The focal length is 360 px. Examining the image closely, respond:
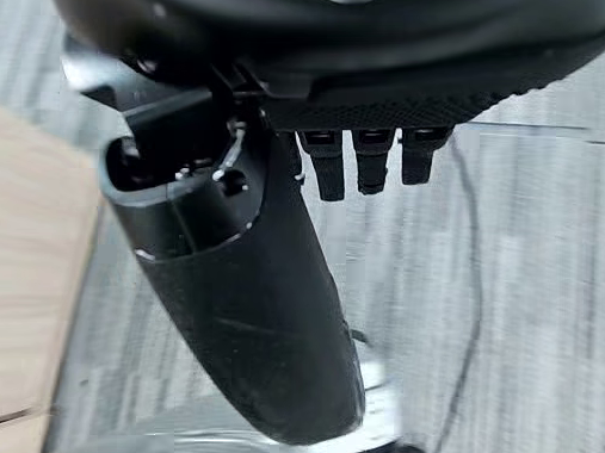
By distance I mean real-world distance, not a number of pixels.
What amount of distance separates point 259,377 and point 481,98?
0.08m

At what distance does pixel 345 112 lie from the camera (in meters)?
0.06

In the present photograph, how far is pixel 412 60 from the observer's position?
0.168ft

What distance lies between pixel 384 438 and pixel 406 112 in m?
0.26

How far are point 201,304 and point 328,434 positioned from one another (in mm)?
69

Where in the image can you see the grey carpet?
(578, 334)

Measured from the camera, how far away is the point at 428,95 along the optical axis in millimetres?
59

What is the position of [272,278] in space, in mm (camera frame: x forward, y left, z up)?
(73, 6, -11)

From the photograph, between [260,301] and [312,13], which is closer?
[312,13]

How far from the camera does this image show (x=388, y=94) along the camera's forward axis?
5.9 cm

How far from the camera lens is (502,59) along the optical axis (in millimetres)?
51

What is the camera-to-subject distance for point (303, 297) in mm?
81

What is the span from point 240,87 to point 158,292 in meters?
0.04

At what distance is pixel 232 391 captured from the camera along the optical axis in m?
0.09

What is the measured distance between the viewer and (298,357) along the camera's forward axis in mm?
86

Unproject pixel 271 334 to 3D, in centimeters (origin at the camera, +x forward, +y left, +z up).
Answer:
(7.9, 0.7, -2.4)
